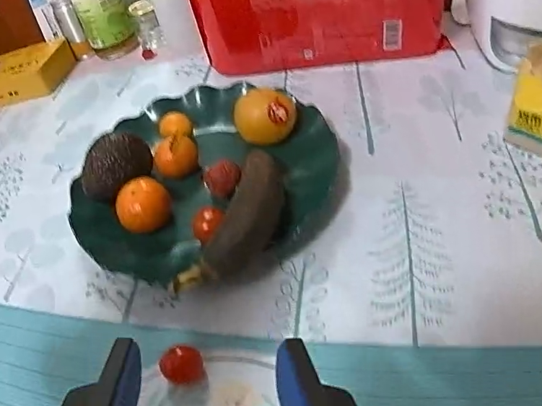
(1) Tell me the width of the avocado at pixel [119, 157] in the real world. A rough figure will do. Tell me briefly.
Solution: 68 mm, roughly.
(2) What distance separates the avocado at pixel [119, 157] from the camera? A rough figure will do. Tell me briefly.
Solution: Depth: 372 mm.
